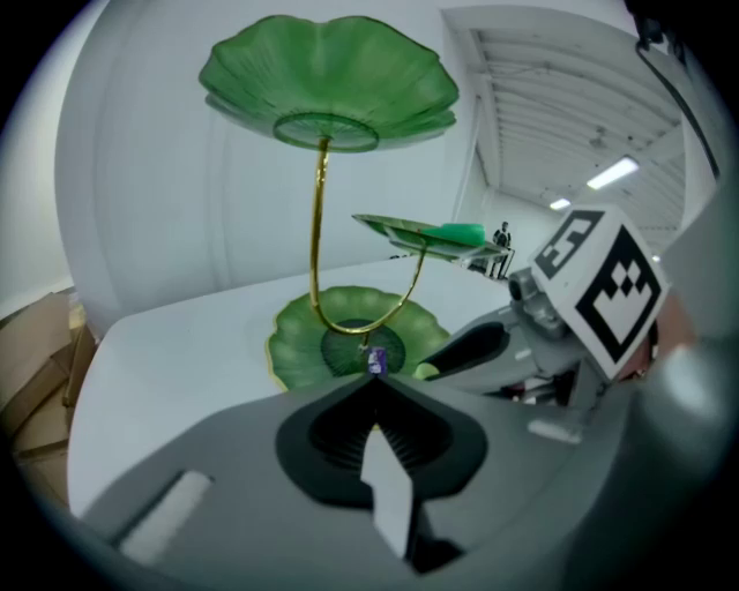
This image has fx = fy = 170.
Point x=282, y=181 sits 39.7 centimetres from the camera.
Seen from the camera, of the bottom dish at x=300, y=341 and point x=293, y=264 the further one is point x=293, y=264.
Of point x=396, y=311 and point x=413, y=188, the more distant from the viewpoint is point x=413, y=188.
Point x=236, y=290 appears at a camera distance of 33.4 centimetres.
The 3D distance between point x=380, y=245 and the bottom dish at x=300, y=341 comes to 74.0 centimetres.
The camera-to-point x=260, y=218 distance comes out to 39.8 centimetres.
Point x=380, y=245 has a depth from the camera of 87.9 centimetres.
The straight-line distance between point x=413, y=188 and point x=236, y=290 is 98.1 centimetres.
